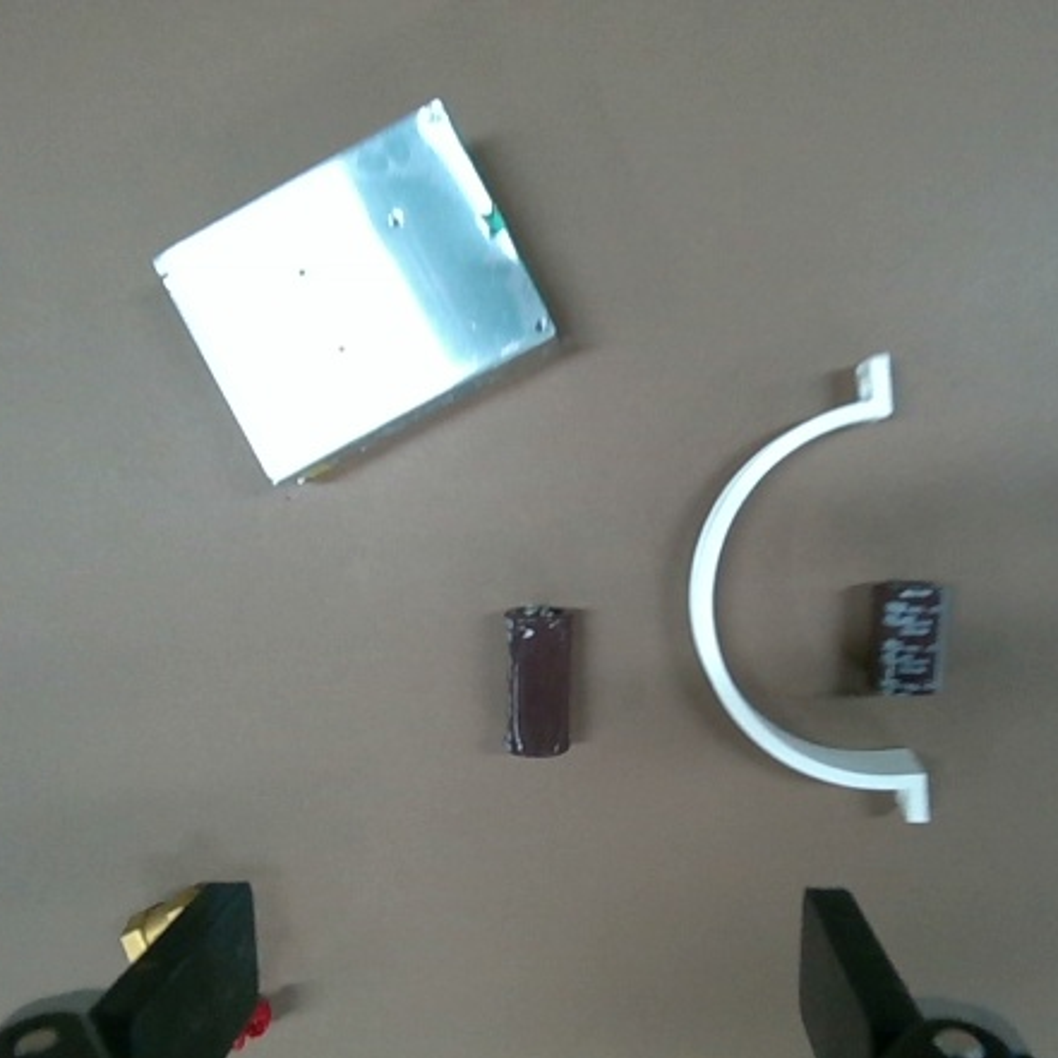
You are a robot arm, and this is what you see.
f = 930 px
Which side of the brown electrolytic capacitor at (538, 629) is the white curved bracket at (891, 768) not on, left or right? left
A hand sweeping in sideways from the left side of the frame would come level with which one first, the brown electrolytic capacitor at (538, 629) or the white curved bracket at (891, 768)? the brown electrolytic capacitor
